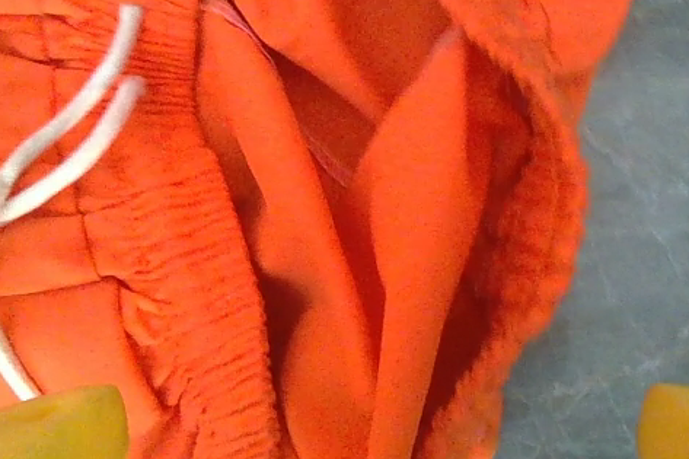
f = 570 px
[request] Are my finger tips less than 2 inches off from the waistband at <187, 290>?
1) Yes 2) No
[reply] 2
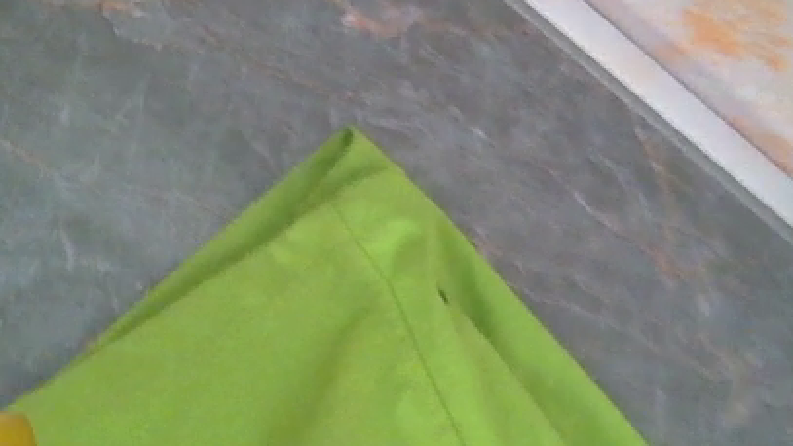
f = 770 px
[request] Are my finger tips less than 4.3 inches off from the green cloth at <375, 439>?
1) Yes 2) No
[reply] 2
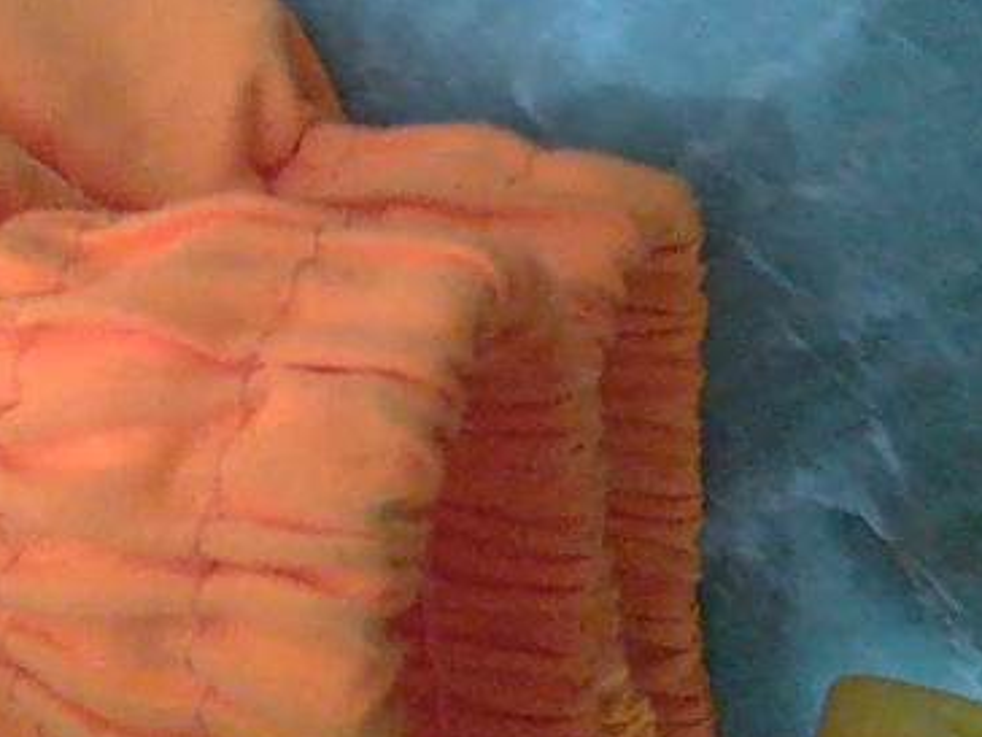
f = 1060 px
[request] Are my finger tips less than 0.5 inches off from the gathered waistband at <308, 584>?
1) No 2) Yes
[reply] 1
